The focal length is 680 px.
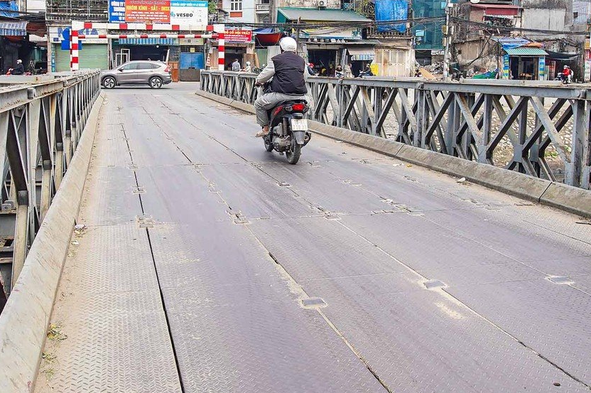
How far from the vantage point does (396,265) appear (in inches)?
193

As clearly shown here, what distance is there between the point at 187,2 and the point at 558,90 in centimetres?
3855

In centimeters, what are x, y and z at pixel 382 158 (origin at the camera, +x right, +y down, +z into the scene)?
(125, -57, 994)

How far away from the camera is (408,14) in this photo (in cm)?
4885

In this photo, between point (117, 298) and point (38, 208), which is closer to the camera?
point (117, 298)

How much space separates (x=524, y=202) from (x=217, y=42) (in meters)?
38.5

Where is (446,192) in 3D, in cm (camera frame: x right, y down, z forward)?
(164, -7, 752)

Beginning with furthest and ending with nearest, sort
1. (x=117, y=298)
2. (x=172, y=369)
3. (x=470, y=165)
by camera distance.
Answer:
(x=470, y=165)
(x=117, y=298)
(x=172, y=369)

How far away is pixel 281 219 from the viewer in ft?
20.3

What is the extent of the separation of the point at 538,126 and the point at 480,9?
45195 mm

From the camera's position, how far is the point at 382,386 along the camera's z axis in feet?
10.5

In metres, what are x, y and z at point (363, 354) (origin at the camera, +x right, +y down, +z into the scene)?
(0.33, 0.78, 3.50)

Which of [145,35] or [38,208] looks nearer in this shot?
[38,208]

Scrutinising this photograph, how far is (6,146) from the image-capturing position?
4356 mm

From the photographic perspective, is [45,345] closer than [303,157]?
Yes

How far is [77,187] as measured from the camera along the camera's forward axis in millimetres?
7025

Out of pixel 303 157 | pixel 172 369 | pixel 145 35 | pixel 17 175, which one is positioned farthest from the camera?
pixel 145 35

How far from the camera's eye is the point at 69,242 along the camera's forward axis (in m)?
5.34

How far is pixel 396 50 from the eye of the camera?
1833 inches

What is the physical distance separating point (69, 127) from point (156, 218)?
4.42m

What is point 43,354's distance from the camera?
3.43 metres

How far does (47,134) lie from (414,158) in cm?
503

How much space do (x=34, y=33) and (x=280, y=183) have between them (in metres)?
39.6
